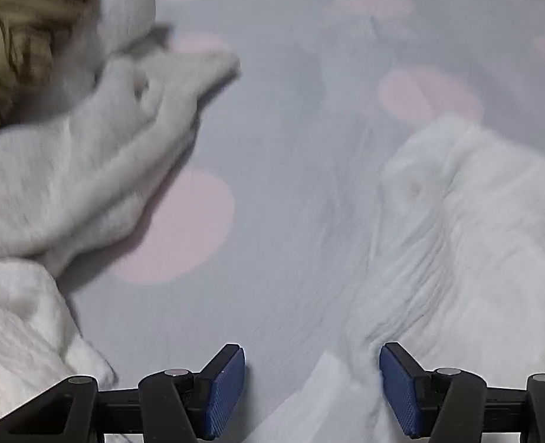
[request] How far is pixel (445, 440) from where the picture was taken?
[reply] 68 millimeters
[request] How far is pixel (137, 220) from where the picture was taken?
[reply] 198 millimeters
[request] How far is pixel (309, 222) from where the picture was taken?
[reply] 205 millimeters
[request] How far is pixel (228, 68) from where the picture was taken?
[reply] 269 millimeters
